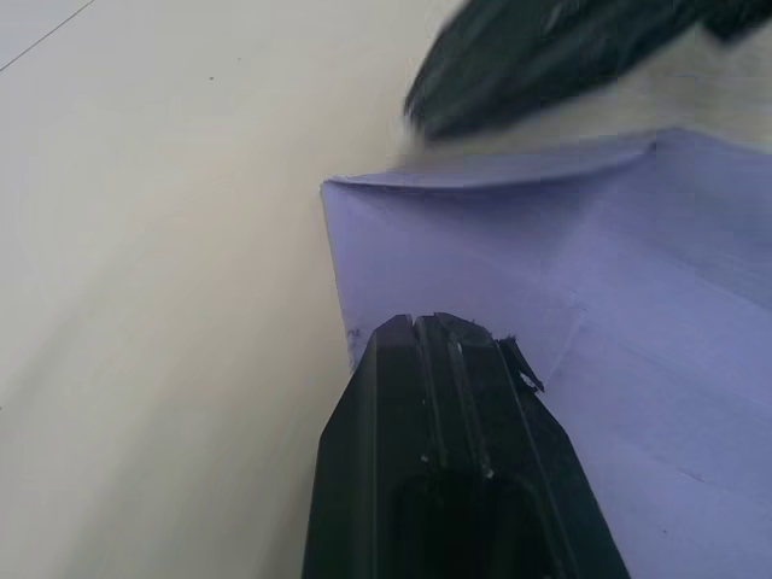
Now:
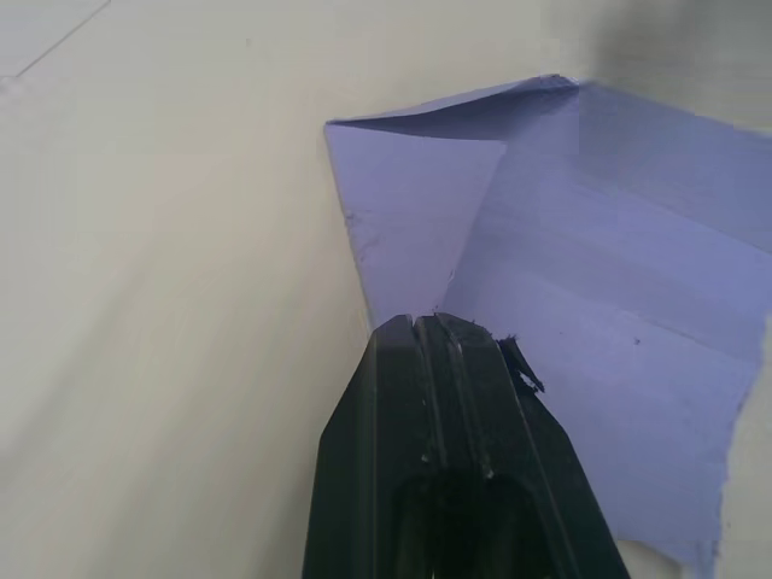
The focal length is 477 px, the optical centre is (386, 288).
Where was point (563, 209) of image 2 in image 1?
[575, 223]
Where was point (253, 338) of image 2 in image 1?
[217, 390]
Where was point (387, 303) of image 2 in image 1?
hidden
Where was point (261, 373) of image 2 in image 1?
[225, 434]
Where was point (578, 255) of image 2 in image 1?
[596, 276]
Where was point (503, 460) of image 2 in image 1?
on the gripper
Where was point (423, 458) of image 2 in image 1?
on the gripper
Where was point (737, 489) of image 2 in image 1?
out of view
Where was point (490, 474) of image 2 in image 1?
on the gripper
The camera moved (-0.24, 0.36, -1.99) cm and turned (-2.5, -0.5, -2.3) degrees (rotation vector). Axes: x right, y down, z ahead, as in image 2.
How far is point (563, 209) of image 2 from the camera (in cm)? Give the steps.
Match in image 1: (575, 223)
Lens distortion: small
With the camera's turn undone = (575, 223) rotated by (2.5, 0.5, 2.3) degrees = (584, 209)
Disparity in x = 584 - 563 = 21 px
Pixels from centre = 584 - 386 = 198 px
Depth = (focal length * move right - pixels from centre * move ahead) / disparity = (477 * (-0.24) - 198 * (-1.99)) / 21 = (-114.48 - (-394.02)) / 21 = 279.54 / 21 = 13.3 cm
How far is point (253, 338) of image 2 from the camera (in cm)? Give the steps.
Match in image 1: (217, 390)
Lens distortion: small
With the camera's turn undone = (217, 390) rotated by (2.5, 0.5, 2.3) degrees = (220, 361)
Disparity in x = 220 - 253 = -33 px
Pixels from centre = 220 - 386 = -166 px
Depth = (focal length * move right - pixels from centre * move ahead) / disparity = (477 * (-0.24) - (-166) * (-1.99)) / (-33) = (-114.48 - 330.34) / (-33) = -444.82 / (-33) = 13.5 cm
